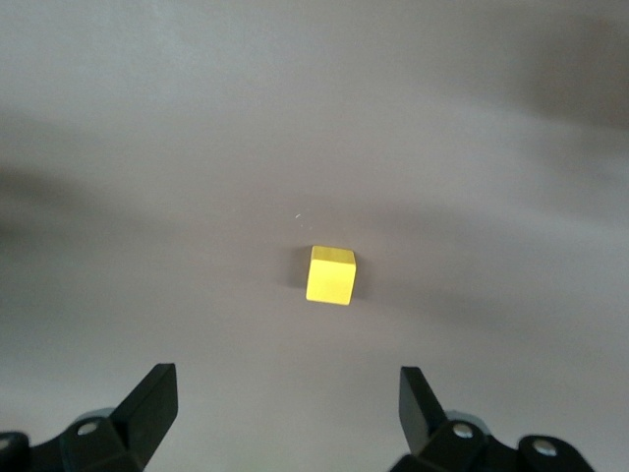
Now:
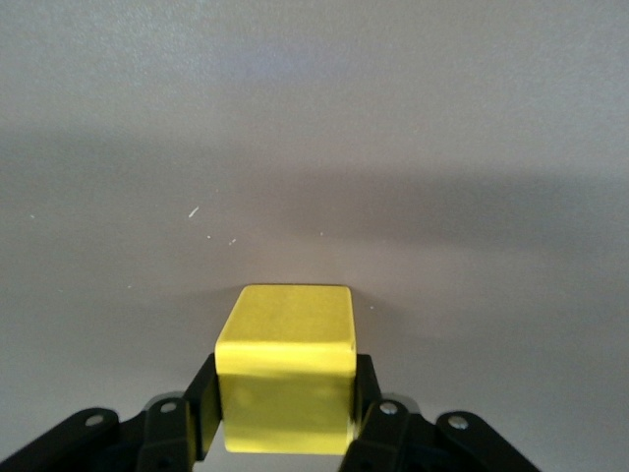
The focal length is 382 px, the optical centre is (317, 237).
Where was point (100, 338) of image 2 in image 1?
[248, 262]
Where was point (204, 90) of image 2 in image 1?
[311, 174]
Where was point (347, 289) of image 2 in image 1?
[352, 251]
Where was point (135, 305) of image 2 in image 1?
[266, 249]
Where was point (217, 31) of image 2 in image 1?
[319, 155]
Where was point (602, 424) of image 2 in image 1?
[445, 316]
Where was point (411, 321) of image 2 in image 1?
[374, 266]
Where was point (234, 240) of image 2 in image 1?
[311, 228]
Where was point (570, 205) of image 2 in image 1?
[435, 228]
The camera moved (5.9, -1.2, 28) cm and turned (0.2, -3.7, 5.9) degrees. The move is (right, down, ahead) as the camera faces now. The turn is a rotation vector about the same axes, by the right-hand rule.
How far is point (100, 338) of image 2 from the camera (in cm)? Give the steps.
Match in image 1: (248, 262)
Lens distortion: small
With the camera's turn undone = (248, 262) rotated by (-0.2, 3.7, -5.9) degrees = (276, 269)
Shift in x = 276 - 100 = 176 px
Pixels from centre = 276 - 317 = -41 px
Depth = (focal length * move right - pixels from centre * move ahead) / shift = (382 * 5.9 - (-41) * 28) / 176 = (2253.8 - (-1148)) / 176 = 3401.8 / 176 = 19.3 cm
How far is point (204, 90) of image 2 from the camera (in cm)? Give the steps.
Match in image 1: (311, 174)
Lens distortion: small
With the camera's turn undone = (311, 174) rotated by (-0.2, 3.7, -5.9) degrees = (329, 175)
Shift in x = 329 - 204 = 125 px
Pixels from centre = 329 - 317 = 12 px
Depth = (focal length * move right - pixels from centre * move ahead) / shift = (382 * 5.9 - 12 * 28) / 125 = (2253.8 - 336) / 125 = 1917.8 / 125 = 15.3 cm
